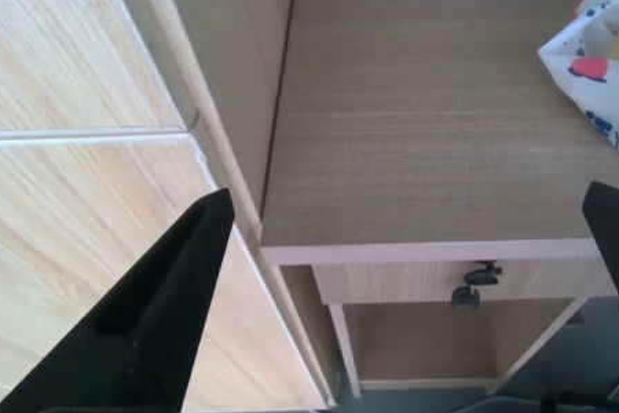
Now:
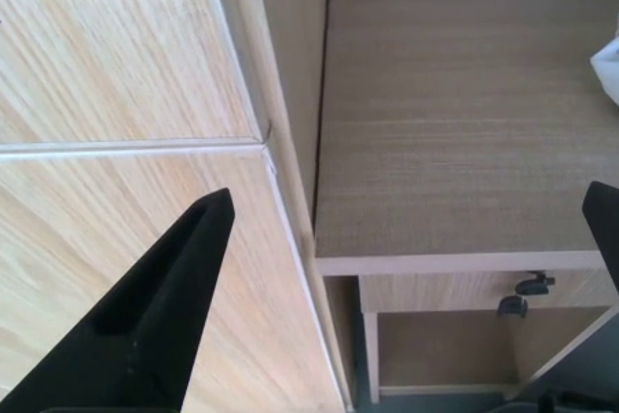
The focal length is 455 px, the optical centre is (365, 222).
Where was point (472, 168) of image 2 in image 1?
[422, 159]
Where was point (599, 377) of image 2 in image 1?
[581, 372]
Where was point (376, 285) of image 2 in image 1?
[331, 275]
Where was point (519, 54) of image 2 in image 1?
[478, 47]
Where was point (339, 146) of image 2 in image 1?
[292, 138]
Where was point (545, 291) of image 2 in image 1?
[494, 281]
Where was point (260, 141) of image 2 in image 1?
[185, 129]
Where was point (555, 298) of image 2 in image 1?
[510, 288]
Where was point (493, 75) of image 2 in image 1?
[450, 67]
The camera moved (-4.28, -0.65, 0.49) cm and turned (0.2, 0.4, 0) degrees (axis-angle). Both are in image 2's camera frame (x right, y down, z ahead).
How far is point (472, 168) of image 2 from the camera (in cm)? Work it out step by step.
Same point in image 1: (422, 159)
Lens distortion: small
With the camera's turn undone = (422, 159) rotated by (-0.2, -0.4, 0) degrees = (419, 161)
Shift in x = 419 - 472 = -53 px
Pixels from centre = 419 - 365 = 54 px
Depth = (focal length * move right - pixels from centre * move ahead) / shift = (455 * (-4.28) - 54 * 0.49) / (-53) = (-1947.4 - 26.46) / (-53) = -1973.86 / (-53) = 37.2 cm
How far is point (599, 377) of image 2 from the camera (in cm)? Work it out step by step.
Same point in image 1: (581, 372)
Lens distortion: small
With the camera's turn undone = (581, 372) rotated by (-0.2, -0.4, 0) degrees = (577, 373)
Shift in x = 577 - 599 = -22 px
Pixels from centre = 577 - 365 = 212 px
Depth = (focal length * move right - pixels from centre * move ahead) / shift = (455 * (-4.28) - 212 * 0.49) / (-22) = (-1947.4 - 103.88) / (-22) = -2051.28 / (-22) = 93.2 cm
